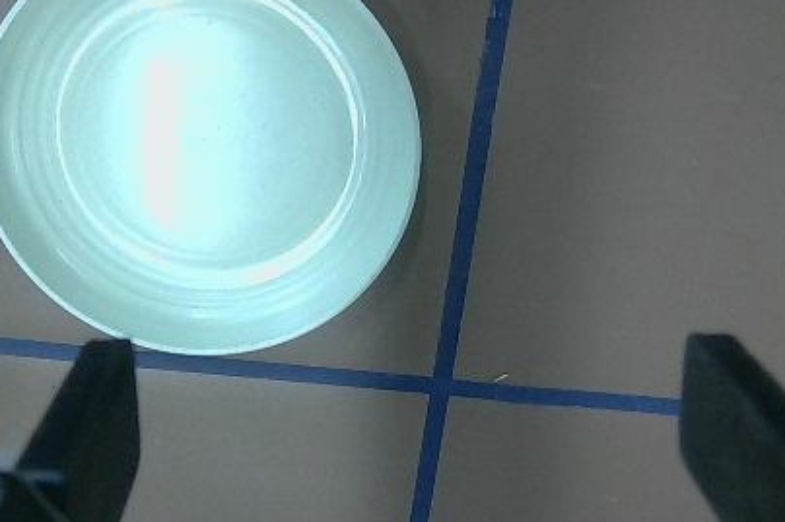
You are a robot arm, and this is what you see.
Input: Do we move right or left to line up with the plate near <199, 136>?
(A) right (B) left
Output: (B) left
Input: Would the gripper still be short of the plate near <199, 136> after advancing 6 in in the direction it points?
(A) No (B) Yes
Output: (B) Yes
